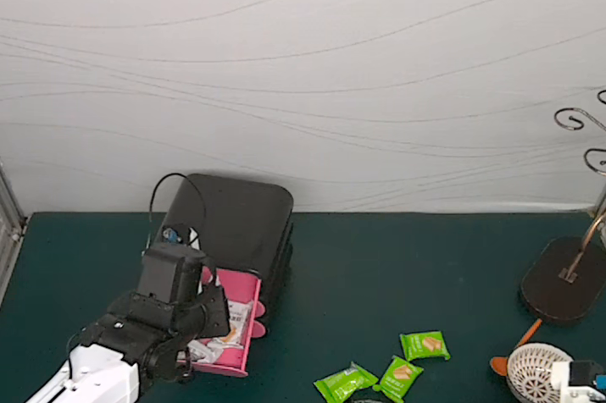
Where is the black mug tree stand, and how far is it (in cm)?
(568, 280), 112.3 cm
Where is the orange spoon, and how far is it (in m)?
(498, 365), 1.005 m
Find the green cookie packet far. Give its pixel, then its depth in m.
(419, 345), 1.036 m
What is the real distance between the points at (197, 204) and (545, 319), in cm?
63.0
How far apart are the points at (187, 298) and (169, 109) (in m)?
0.53
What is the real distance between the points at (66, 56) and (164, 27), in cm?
17.0
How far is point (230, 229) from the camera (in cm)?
99.9
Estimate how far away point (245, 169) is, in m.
1.20
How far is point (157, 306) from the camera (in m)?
0.65
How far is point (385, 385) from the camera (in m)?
0.99
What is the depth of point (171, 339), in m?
0.65
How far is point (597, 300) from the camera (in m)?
1.09
